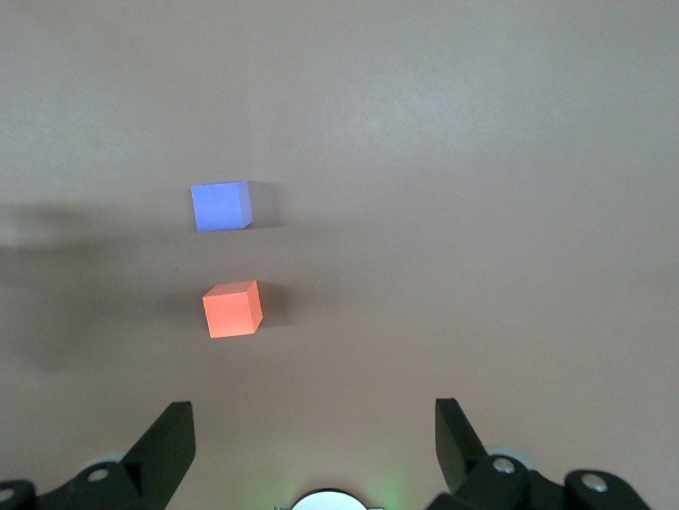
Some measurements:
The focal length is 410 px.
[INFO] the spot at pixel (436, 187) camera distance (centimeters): 57.5
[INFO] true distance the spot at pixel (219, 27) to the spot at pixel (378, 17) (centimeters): 20.7
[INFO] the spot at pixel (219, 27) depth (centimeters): 53.1
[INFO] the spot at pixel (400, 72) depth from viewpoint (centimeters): 54.1
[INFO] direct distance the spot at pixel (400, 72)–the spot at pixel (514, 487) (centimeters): 53.7
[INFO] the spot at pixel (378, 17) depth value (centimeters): 52.6
